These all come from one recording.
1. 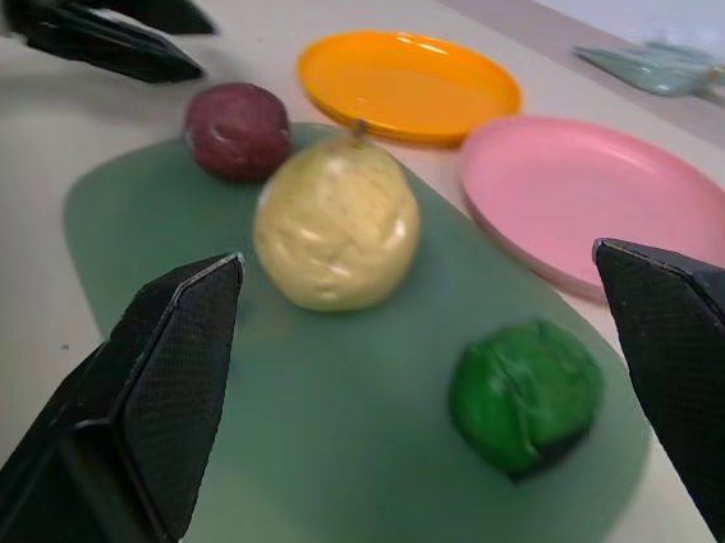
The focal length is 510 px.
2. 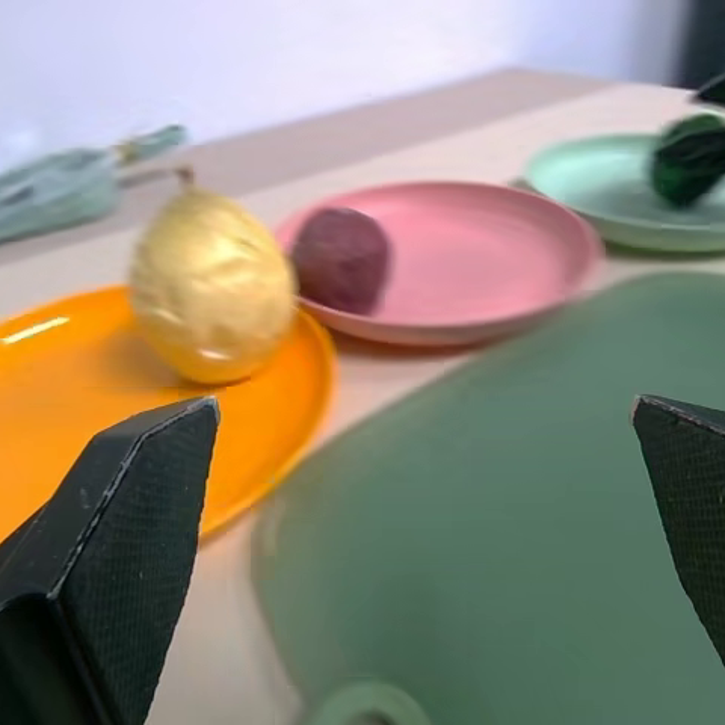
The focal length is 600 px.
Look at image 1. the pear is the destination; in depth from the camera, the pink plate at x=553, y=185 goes closer
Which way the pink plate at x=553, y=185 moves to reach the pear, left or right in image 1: left.
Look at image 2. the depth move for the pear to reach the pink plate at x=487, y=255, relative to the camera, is farther
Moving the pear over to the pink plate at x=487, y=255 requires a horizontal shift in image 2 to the right.
